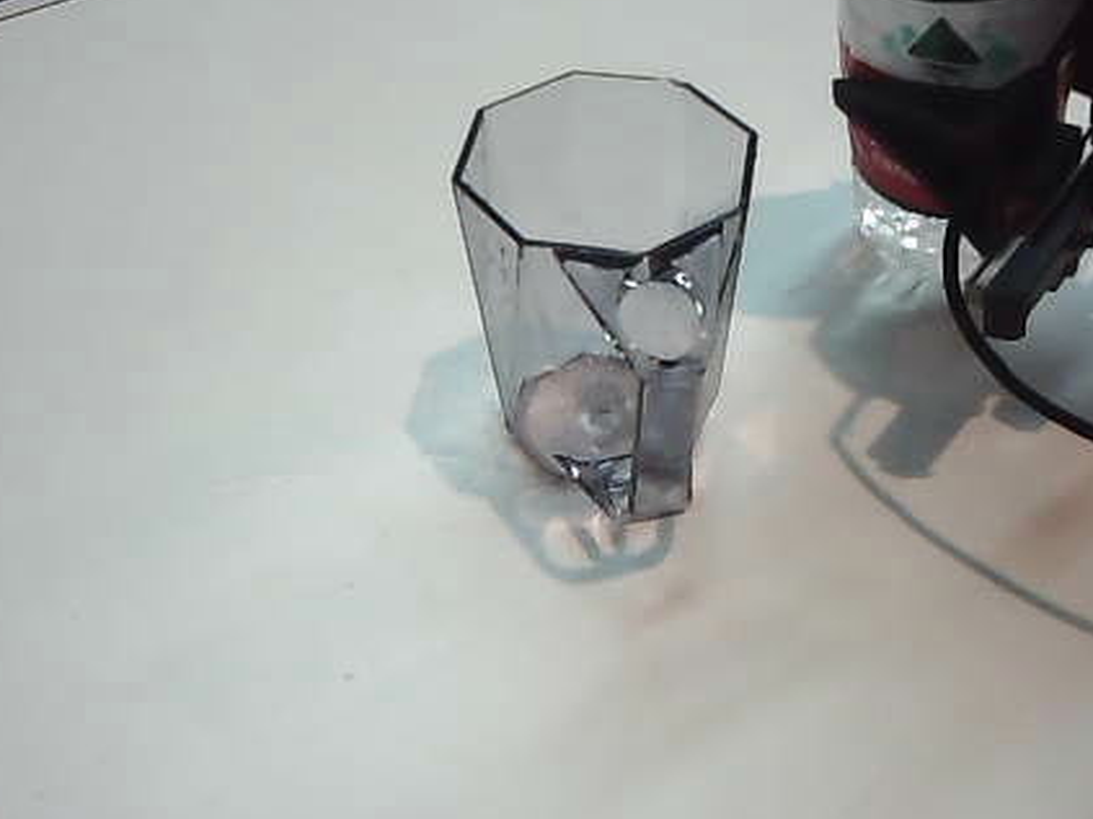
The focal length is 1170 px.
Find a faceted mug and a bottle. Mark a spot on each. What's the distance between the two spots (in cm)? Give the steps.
Faceted mug: pixel (603, 295), depth ≈ 28.3 cm
Bottle: pixel (952, 11), depth ≈ 31.9 cm
Offset across the image ≈ 12.6 cm
Depth offset = 31.9 - 28.3 = 3.6 cm
Total distance = √(offset across the image² + depth offset²) = √(12.6² + 3.6²) = 13.1 cm
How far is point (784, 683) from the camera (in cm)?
32.7
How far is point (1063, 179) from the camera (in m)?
0.334
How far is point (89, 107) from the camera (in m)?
0.510
